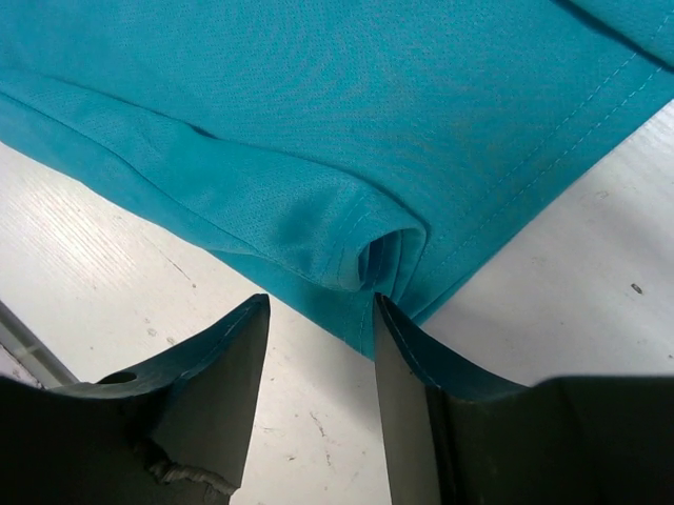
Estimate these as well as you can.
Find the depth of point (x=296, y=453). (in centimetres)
23.9 centimetres.
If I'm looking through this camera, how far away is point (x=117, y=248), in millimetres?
242 millimetres.
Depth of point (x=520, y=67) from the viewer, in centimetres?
13.2 centimetres.
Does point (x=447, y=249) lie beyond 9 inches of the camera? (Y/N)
N.
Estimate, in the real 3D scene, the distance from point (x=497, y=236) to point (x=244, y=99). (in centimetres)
11.9 centimetres.
